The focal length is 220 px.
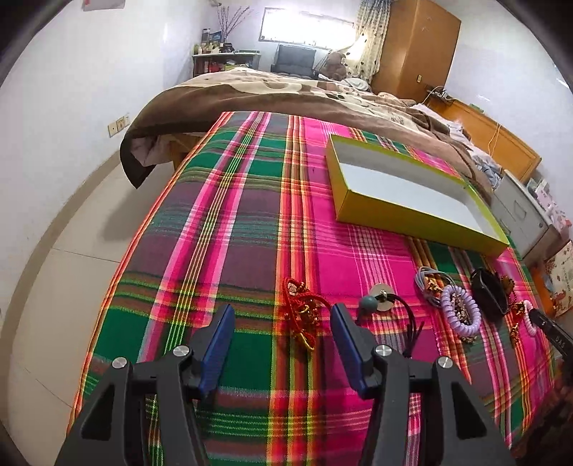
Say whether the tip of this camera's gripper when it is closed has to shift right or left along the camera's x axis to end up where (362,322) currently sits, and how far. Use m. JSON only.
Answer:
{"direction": "right", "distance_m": 0.052}

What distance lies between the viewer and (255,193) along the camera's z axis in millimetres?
204

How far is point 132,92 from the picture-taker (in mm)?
993

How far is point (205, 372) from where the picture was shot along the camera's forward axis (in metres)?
0.068

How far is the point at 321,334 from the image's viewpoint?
0.415ft

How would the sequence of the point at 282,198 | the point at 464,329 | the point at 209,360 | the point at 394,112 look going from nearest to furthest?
the point at 209,360 < the point at 464,329 < the point at 282,198 < the point at 394,112

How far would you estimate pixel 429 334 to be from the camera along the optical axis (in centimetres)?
13.2

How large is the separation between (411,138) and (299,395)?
0.972 meters

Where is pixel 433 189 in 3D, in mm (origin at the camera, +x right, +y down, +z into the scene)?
(242, -99, 288)

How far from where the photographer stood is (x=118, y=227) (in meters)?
0.789

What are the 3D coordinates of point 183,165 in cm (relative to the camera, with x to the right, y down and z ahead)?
(-12.1, -10.2, 22.9)

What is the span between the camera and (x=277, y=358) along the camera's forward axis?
0.370 feet

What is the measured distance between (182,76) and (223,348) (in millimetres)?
2596

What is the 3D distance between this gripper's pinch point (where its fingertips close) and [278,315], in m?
0.006

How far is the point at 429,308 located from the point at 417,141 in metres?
0.877

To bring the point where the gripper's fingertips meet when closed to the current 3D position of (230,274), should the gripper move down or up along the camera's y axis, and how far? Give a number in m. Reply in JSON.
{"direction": "up", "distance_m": 0.019}

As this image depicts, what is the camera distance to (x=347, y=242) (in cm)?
18.1

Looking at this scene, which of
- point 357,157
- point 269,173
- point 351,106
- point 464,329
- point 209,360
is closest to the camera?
point 209,360

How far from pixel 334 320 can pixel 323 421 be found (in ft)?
0.192

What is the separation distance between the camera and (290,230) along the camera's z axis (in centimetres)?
17.9

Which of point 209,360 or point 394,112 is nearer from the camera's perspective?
point 209,360

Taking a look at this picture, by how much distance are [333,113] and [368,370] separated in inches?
32.83

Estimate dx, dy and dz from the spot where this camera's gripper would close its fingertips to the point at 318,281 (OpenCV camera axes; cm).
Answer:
(2.4, -1.3, 2.1)

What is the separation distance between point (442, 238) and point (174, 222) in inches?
10.49

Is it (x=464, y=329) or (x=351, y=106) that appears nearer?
(x=464, y=329)

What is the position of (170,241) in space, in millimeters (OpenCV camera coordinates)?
(-86, -7, 151)

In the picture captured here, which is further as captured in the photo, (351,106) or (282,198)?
(351,106)
